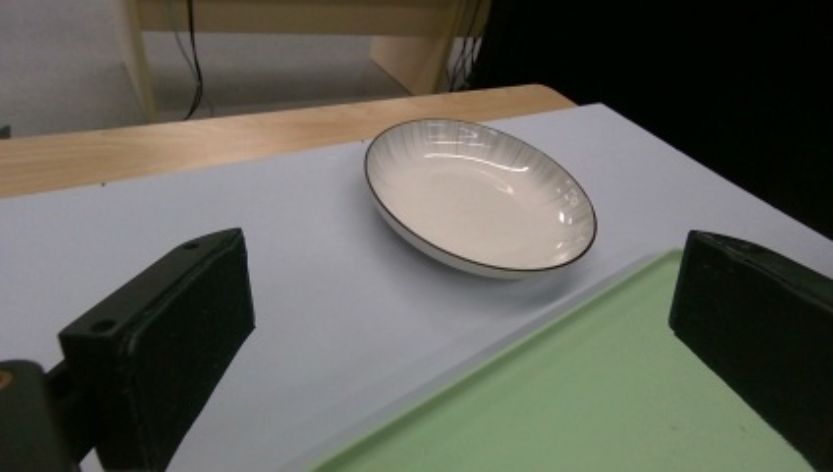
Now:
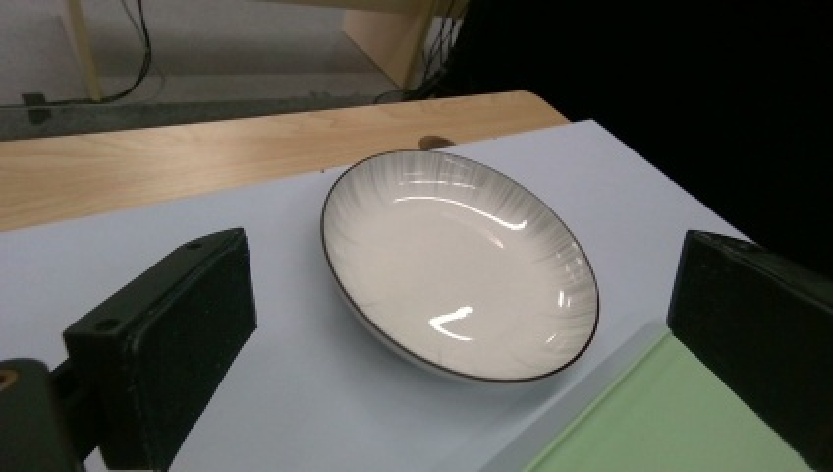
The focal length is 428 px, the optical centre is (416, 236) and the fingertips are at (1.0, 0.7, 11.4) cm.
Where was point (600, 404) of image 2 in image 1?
[603, 299]
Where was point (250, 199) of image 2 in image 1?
[305, 159]
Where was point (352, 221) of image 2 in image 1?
[388, 171]
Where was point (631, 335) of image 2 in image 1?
[632, 262]
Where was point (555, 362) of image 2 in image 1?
[562, 260]
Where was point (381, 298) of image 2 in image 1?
[416, 223]
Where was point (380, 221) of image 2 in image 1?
[410, 173]
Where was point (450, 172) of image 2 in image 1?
[468, 135]
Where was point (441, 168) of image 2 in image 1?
[460, 132]
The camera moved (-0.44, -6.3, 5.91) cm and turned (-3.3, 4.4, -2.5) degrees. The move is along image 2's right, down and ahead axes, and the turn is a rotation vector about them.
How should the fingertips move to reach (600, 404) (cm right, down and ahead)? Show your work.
Match in image 1: (603, 299)
Lens distortion: small
Without the rotation = (603, 299) rotated by (3.3, -4.4, 2.5) degrees = (562, 280)
Shift in y = 280 - 404 = -124 px
Pixels from centre = 280 - 236 = 44 px
Depth = (focal length * move down - pixels from centre * move ahead) / shift = (428 * (-6.3) - 44 * 5.91) / (-124) = (-2696.4 - 260.04) / (-124) = -2956.44 / (-124) = 23.8 cm
Right of the camera = (x - centre x) * depth / focal length = (600 - 416) * 23.8 / 428 = 10.2 cm
Down from the camera = (y - centre y) * depth / focal length = (404 - 236) * 23.8 / 428 = 9.3 cm
From the fingertips = (right, down, depth) - fingertips = (10.2, 9.3, 23.8) - (1.0, 0.7, 11.4) = (9.2, 8.6, 12.4) cm
If I closed now, would that point be between the fingertips? no
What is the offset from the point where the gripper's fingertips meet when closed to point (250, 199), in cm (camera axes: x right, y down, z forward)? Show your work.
Match in image 1: (305, 159)
Lens distortion: small
Without the rotation = (305, 159) rotated by (3.3, -4.4, 2.5) degrees = (272, 125)
Shift in y = 125 - 199 = -74 px
Pixels from centre = 125 - 236 = -111 px
Depth = (focal length * move down - pixels from centre * move ahead) / shift = (428 * (-6.3) - (-111) * 5.91) / (-74) = (-2696.4 - (-656.01)) / (-74) = -2040.39 / (-74) = 27.6 cm
Right of the camera = (x - centre x) * depth / focal length = (250 - 416) * 27.6 / 428 = -10.7 cm
Down from the camera = (y - centre y) * depth / focal length = (199 - 236) * 27.6 / 428 = -2.4 cm
From the fingertips = (right, down, depth) - fingertips = (-10.7, -2.4, 27.6) - (1.0, 0.7, 11.4) = (-11.7, -3.1, 16.2) cm
If I closed now, would that point be between the fingertips? no
